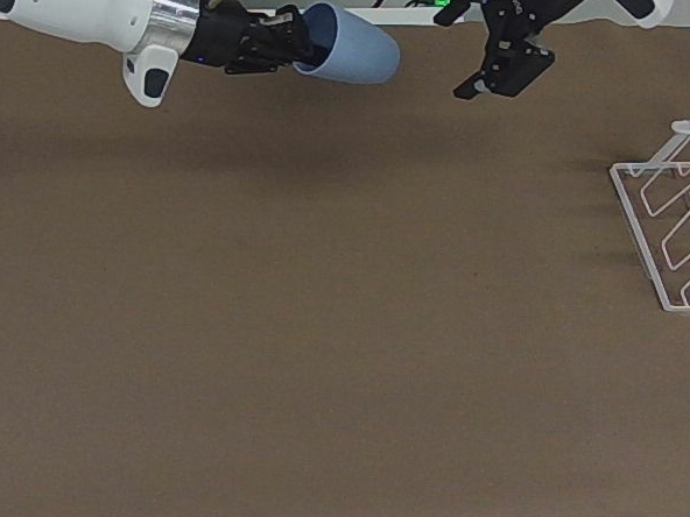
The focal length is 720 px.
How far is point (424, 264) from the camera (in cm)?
97.6
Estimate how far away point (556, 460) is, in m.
0.827
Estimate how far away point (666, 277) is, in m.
0.965
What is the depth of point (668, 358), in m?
0.904
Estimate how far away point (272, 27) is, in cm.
71.8
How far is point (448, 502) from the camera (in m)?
0.798
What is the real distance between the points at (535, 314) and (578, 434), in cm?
15.1
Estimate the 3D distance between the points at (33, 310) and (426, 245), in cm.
53.3
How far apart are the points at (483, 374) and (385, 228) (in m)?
0.230
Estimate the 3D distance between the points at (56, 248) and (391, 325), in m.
0.460
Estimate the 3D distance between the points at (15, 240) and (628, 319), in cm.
82.3
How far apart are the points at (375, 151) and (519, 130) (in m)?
0.228
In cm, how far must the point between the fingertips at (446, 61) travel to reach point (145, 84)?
30.8
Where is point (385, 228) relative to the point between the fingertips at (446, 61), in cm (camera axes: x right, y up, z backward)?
-1.5, -19.8, -27.3
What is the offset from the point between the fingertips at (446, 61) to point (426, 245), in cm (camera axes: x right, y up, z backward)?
3.9, -21.9, -25.7
